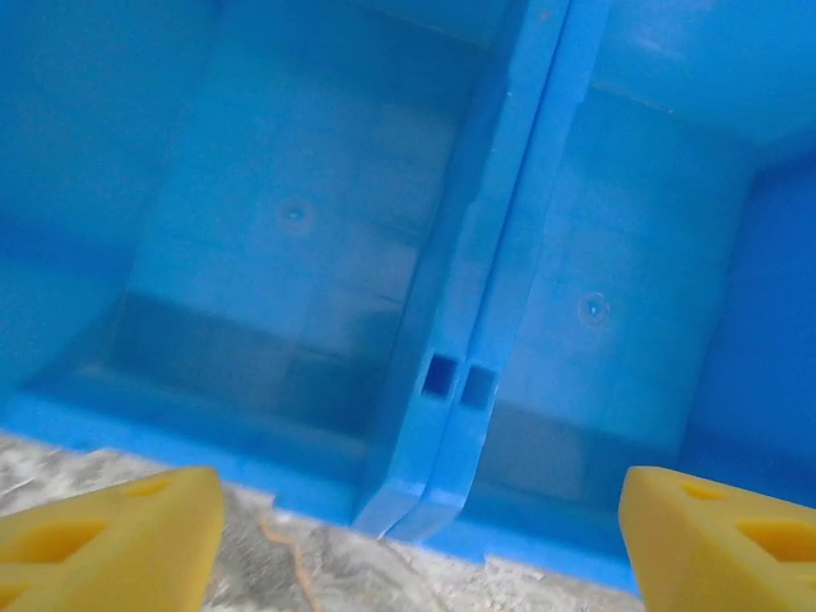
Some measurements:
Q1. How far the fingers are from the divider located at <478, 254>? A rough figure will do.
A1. It's 7 cm.

